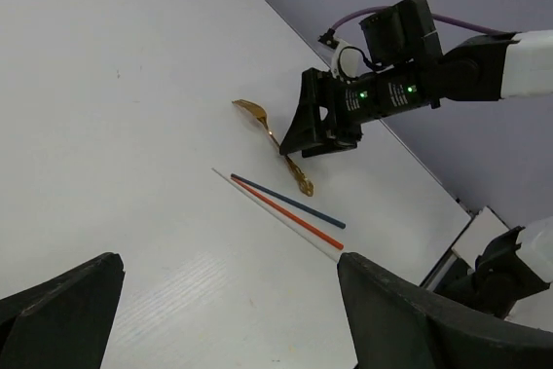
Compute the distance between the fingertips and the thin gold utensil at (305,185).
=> Approximately 0.439 meters
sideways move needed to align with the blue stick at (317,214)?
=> 0.114 meters to the right
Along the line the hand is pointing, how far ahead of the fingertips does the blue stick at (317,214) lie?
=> Approximately 0.271 meters
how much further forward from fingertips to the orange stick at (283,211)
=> Approximately 0.260 meters
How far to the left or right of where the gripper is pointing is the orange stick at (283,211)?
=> 0.062 meters to the right
